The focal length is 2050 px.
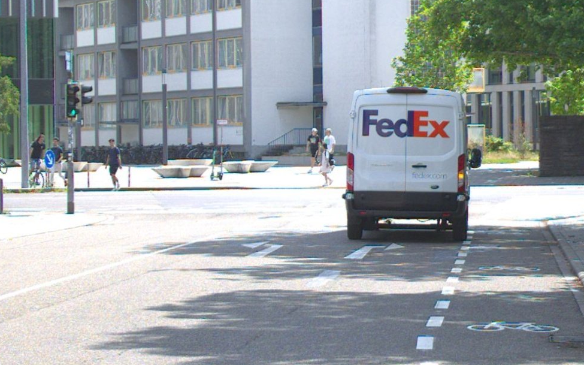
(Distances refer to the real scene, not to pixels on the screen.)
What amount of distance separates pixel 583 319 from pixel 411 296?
118 inches

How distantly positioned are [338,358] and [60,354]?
6.72 feet

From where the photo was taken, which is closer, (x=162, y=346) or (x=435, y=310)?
(x=162, y=346)

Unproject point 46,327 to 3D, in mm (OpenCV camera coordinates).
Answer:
(-2061, 1210, 17376)

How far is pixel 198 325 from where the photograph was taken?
1751cm

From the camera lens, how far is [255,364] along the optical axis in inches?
570

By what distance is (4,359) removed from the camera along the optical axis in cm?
1476

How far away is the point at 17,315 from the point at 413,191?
15.1 m

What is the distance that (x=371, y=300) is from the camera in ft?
67.8

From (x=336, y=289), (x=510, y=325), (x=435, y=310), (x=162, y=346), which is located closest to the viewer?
(x=162, y=346)

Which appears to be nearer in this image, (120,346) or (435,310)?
(120,346)

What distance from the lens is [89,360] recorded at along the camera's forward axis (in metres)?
14.7

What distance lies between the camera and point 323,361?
14795 mm

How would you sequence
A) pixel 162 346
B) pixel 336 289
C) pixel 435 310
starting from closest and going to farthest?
1. pixel 162 346
2. pixel 435 310
3. pixel 336 289

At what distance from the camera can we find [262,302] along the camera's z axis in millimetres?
20370

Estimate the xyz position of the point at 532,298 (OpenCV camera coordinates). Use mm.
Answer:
(2482, 1192, 21126)

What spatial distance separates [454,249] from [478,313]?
39.1ft

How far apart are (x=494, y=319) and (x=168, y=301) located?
11.9 feet

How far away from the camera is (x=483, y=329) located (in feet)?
56.6

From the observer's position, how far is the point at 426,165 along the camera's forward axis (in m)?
33.3

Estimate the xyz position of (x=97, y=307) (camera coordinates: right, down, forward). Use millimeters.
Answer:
(-1834, 1177, 19543)

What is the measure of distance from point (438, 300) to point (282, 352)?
5534 mm
